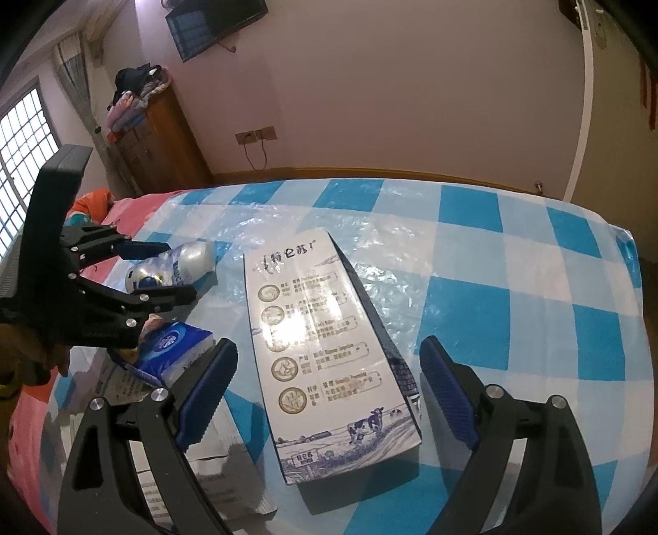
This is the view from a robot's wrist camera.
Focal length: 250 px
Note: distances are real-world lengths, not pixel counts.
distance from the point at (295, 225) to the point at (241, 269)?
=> 60 mm.
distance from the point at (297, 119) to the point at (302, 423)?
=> 1454 mm.
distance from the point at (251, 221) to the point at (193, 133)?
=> 1951 mm.
